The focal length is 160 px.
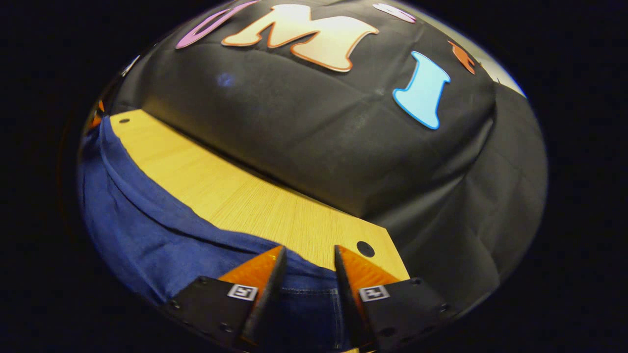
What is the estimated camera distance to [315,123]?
0.312 metres

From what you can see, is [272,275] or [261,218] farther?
[261,218]

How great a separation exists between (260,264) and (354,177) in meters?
0.323

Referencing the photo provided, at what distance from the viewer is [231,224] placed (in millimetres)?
208

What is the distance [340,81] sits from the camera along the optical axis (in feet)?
0.895

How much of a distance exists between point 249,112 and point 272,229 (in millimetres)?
281

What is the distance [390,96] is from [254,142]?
0.344 meters

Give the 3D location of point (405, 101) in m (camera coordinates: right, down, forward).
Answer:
(0.220, -0.219, 0.291)

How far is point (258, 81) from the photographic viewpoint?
26.3cm

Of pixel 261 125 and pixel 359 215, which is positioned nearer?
pixel 261 125

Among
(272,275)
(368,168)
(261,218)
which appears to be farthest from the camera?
(368,168)

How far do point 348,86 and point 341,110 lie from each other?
2.63 inches

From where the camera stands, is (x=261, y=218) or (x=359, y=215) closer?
(x=261, y=218)

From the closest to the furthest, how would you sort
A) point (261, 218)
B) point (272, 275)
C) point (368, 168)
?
point (272, 275), point (261, 218), point (368, 168)

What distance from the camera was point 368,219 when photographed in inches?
19.30

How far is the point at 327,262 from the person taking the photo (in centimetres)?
24.0

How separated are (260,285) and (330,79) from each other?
15.01 inches

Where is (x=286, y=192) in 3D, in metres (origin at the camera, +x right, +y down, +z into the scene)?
(-0.071, 0.034, 0.387)

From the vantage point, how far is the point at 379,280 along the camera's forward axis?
0.077 meters

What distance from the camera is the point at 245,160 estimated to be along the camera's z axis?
36.4 cm

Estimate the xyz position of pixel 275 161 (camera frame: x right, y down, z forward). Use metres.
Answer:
(-0.093, -0.050, 0.357)

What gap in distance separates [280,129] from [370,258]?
1.260 ft

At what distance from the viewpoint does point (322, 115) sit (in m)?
0.305
